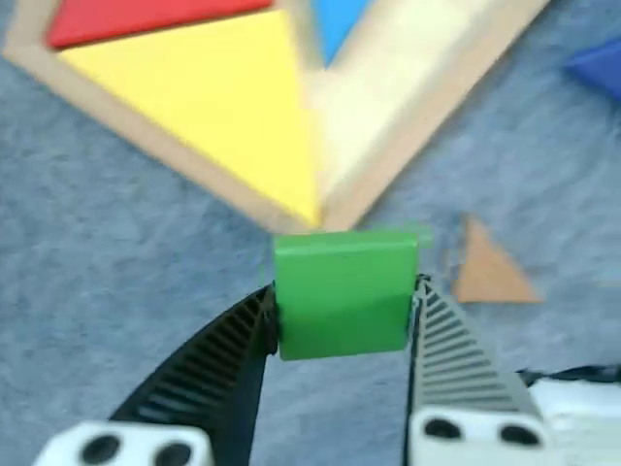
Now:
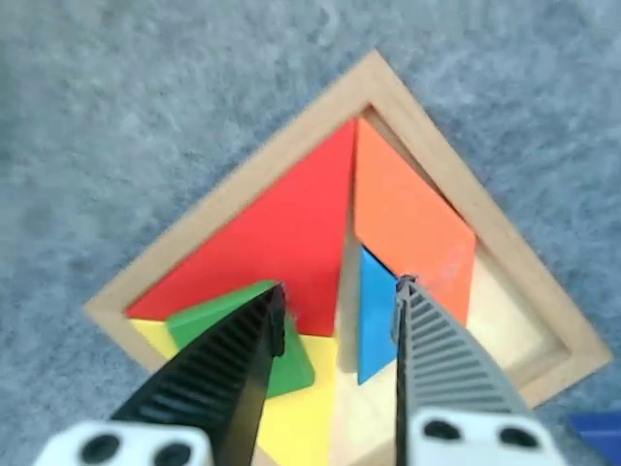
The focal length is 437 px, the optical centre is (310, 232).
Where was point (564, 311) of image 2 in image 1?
out of view
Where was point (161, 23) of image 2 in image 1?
out of view
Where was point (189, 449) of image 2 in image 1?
on the gripper
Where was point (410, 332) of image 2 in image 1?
on the gripper
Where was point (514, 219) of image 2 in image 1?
out of view
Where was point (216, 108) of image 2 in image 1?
out of view
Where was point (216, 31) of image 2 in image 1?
out of view
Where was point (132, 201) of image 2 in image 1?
out of view
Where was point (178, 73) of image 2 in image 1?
out of view
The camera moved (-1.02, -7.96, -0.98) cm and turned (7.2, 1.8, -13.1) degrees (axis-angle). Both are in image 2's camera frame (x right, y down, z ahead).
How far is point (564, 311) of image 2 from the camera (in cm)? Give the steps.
In image 1: out of view, so can't triangulate
Depth by eye ≈ 13.2 cm
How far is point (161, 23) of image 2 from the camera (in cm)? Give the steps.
In image 1: out of view, so can't triangulate
Depth by eye ≈ 12.3 cm
